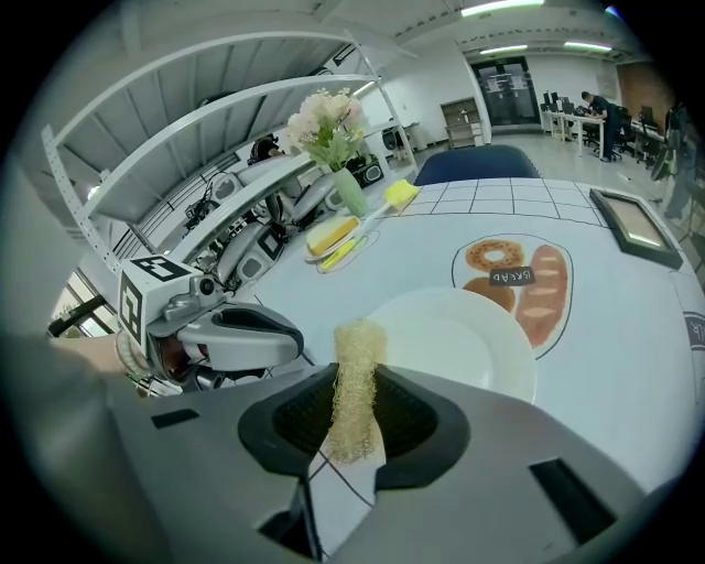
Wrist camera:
deeper object, point (263, 270) vs point (313, 343): point (263, 270)
deeper object, point (322, 280) vs point (243, 354): point (322, 280)
deeper object, point (488, 293) vs point (469, 176): point (469, 176)
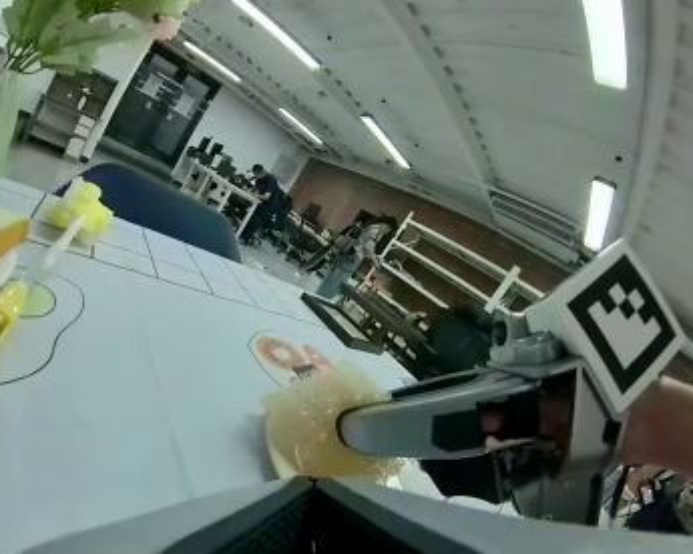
deeper object, point (244, 332) vs point (539, 133): point (539, 133)
deeper object, point (382, 99) vs point (250, 366): point (382, 99)
deeper object, point (203, 105) vs point (59, 159): point (203, 105)
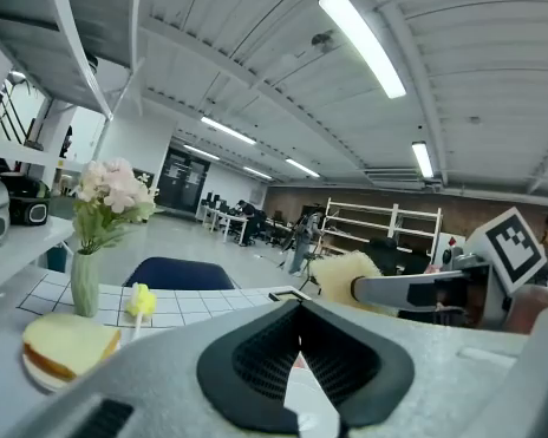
deeper object, point (324, 189) vs point (359, 113): point (324, 189)
deeper object, point (406, 169) vs point (426, 149): point (406, 169)
deeper object, point (404, 233) vs point (439, 80): point (404, 233)
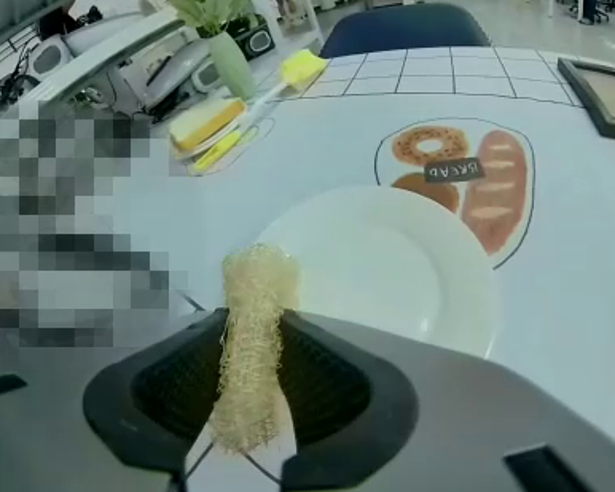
deeper object, point (415, 281) vs point (362, 226): point (362, 226)
deeper object, point (352, 233) vs point (448, 257): point (352, 233)
